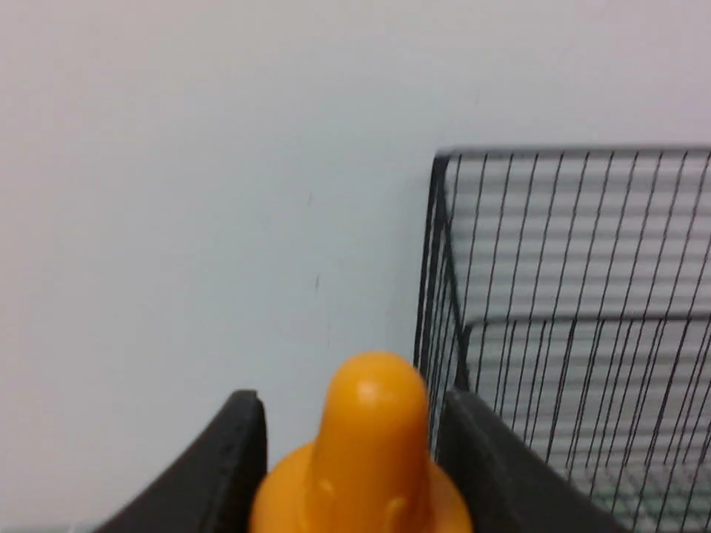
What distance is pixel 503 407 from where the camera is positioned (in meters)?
0.429

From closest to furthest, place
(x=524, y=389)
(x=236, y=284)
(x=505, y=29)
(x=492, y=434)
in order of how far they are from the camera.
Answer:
(x=492, y=434) < (x=505, y=29) < (x=236, y=284) < (x=524, y=389)

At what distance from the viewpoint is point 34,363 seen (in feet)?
1.210

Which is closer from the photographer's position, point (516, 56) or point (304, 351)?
point (516, 56)

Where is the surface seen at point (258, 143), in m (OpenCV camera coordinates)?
(-0.048, -0.061, 0.329)

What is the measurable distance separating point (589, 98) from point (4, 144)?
0.934ft

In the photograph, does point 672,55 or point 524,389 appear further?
point 524,389

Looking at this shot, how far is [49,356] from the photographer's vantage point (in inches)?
14.48

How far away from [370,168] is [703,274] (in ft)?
0.700

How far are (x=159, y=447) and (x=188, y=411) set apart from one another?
0.105ft

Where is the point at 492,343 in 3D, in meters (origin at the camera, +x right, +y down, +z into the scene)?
(0.083, 0.046, 0.406)

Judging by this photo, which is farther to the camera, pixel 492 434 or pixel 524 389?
pixel 524 389

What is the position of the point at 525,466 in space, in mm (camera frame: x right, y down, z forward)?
(22, 26, 89)

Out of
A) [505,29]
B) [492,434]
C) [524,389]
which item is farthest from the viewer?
[524,389]

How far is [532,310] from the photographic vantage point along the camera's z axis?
397mm

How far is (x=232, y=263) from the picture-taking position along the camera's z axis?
1.171 ft

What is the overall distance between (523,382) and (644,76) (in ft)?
0.628

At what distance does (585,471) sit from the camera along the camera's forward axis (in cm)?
45.9

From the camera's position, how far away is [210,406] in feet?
1.302

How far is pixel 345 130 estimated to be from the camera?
0.331m

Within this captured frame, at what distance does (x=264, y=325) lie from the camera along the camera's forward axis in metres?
0.376

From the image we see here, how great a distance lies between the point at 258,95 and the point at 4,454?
0.862ft

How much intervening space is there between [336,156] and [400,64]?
5.4 centimetres
